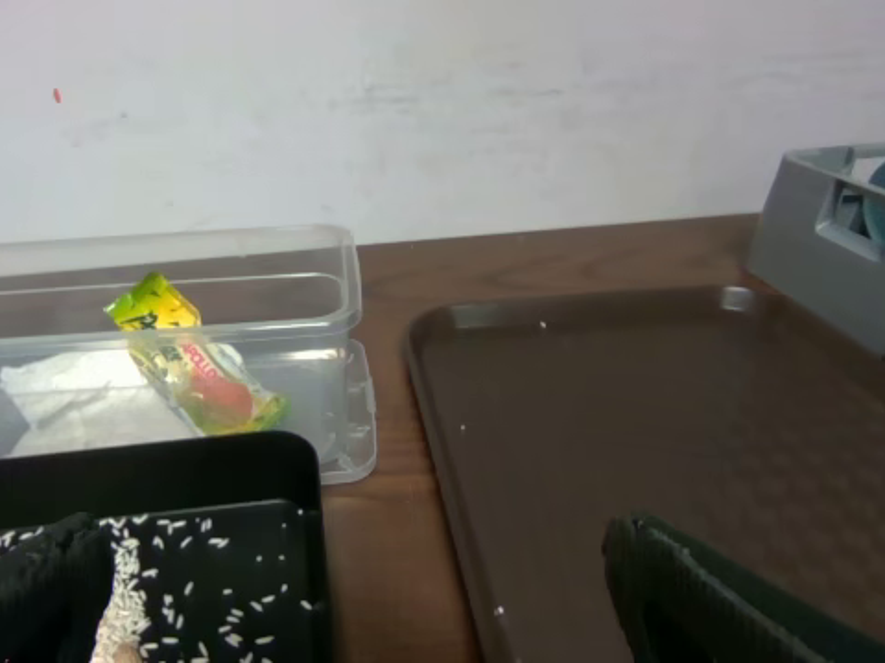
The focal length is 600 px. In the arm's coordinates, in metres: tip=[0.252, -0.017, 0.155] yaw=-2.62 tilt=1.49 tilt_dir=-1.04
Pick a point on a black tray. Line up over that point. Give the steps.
Black tray: at (236, 479)
Where the gripper would land: below the picture
Gap right in the picture: about -0.067 m
Gap up in the picture: about 0.166 m
Picture right, in the arm's axes = (cos(yaw), sin(yaw)) = (cos(-2.62), sin(-2.62)) = (-0.867, -0.498)
Picture up, in the arm's axes = (-sin(yaw), cos(yaw)) = (0.498, -0.867)
Move = gap right * picture right + gap up * picture up = -0.067 * (-0.867, -0.498) + 0.166 * (0.498, -0.867) = (0.141, -0.111) m
Target = tip + move = (0.252, -0.017) + (0.141, -0.111) = (0.393, -0.128) m
Length of the move = sqrt(0.141^2 + (-0.111)^2) = 0.179 m
Lined up already (within 0.02 m)? 0.179 >= 0.02, so no
